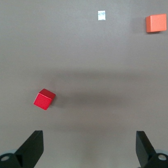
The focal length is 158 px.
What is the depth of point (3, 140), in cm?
62.6
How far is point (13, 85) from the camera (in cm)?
57.4
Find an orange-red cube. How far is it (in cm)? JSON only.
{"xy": [156, 22], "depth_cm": 48.0}
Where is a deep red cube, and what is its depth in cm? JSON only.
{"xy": [44, 99], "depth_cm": 53.8}
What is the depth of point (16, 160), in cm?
10.2
